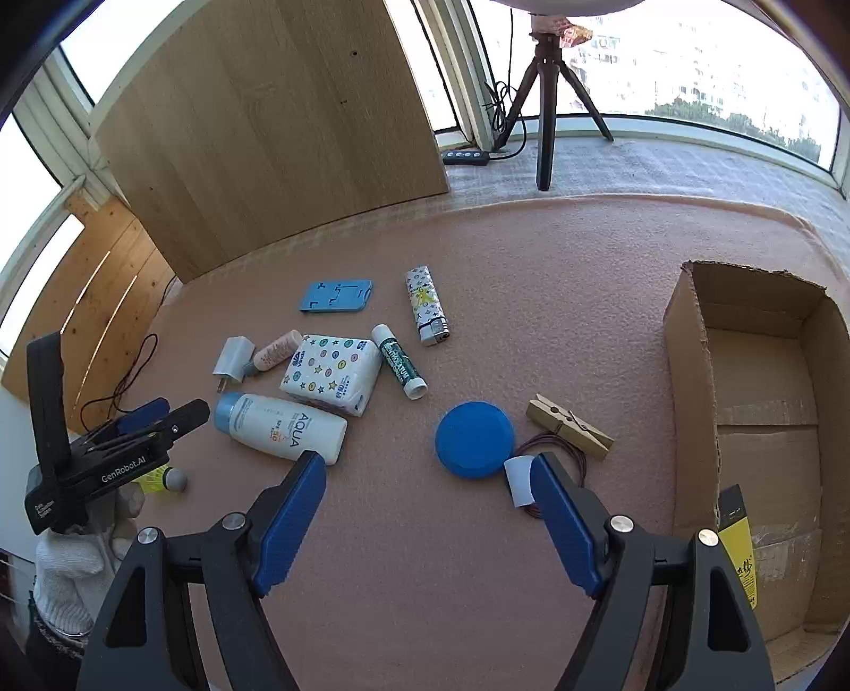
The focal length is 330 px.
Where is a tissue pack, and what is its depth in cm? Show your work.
Position in the image: (332, 372)
Opposite edges: (321, 404), (342, 337)
Size in pixels = sqrt((342 - 321)^2 + (404 - 337)^2) = 70 px
Real size ≈ 5.4 cm
Distance from the camera = focal length * real size / size in pixels = 330 * 5.4 / 70 = 25.5 cm
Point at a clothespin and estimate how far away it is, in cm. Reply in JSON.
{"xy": [569, 423], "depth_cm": 18.2}
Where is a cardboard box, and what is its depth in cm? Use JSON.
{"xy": [686, 383], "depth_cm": 15.0}
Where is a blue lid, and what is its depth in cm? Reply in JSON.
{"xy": [474, 440], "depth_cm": 19.6}
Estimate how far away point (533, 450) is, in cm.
19.4
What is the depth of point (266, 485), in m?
0.24
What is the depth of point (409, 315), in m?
0.28
